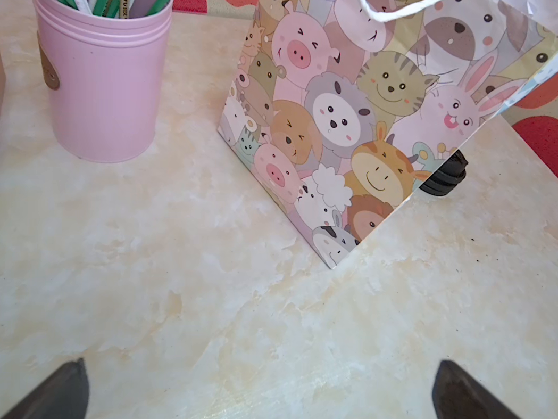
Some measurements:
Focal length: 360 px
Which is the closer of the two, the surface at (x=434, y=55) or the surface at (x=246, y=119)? the surface at (x=434, y=55)
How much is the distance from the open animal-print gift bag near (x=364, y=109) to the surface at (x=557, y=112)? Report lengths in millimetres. roughly 669 mm
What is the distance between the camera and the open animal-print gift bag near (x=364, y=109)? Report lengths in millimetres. roughly 290 mm
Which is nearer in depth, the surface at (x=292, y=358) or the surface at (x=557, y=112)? the surface at (x=292, y=358)
